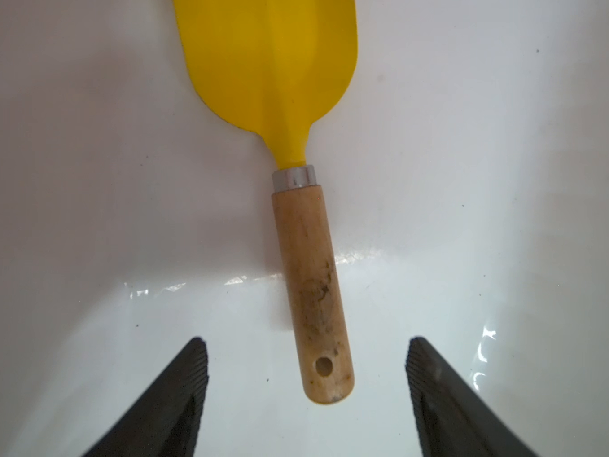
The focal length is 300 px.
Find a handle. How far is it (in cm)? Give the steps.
Pixel: (297, 199)
Opposite edges: (287, 289), (337, 281)
Apparent size = √((337 − 287)² + (289 − 281)²) = 51 px
Actual size ≈ 2.0 cm
Distance = focal length × actual size ÷ apparent size = 300 × 2.0 ÷ 51 = 11.8 cm
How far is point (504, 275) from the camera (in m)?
0.170
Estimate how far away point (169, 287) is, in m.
0.133
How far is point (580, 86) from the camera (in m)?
0.152
